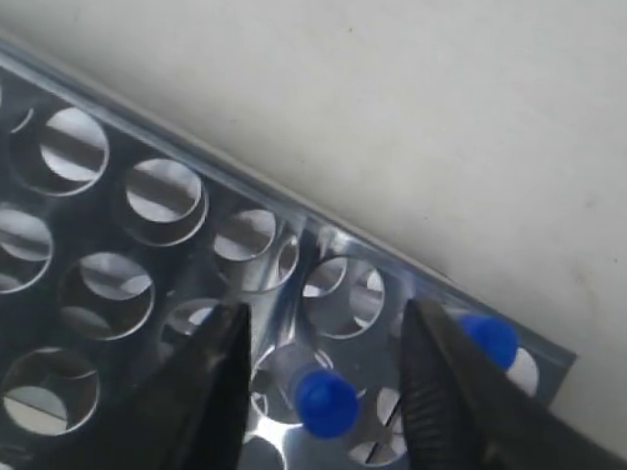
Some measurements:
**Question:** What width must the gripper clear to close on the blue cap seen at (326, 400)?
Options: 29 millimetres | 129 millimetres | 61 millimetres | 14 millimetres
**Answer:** 14 millimetres

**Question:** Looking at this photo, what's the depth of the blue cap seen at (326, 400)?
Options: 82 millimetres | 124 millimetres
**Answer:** 124 millimetres

